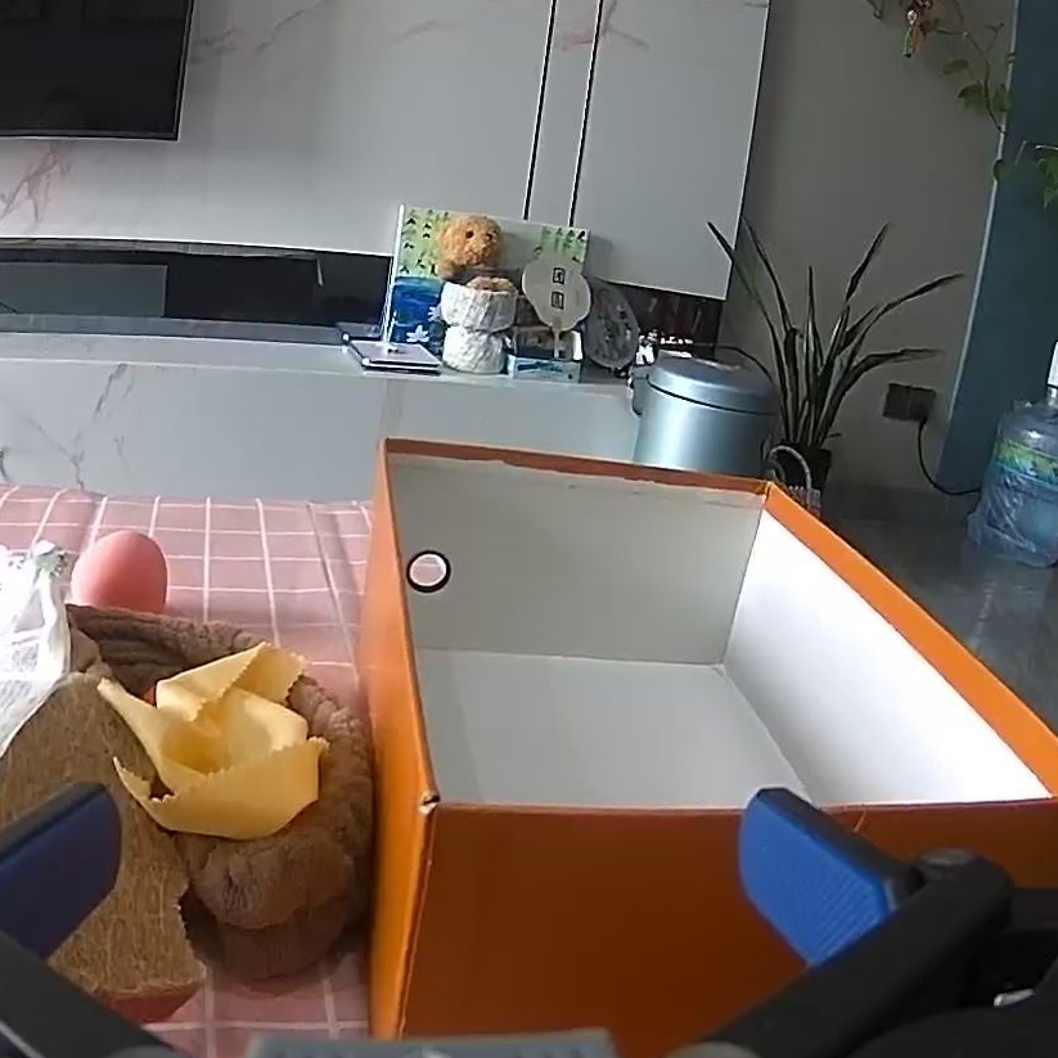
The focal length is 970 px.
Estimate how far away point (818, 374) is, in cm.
192.7
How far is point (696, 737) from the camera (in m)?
0.465
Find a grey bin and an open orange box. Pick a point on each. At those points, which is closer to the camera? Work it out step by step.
Grey bin: at (701, 406), depth ≈ 157.8 cm
Open orange box: at (707, 726), depth ≈ 47.7 cm
Depths: 47.7 < 157.8
Closer to the camera: open orange box
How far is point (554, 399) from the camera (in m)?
1.750
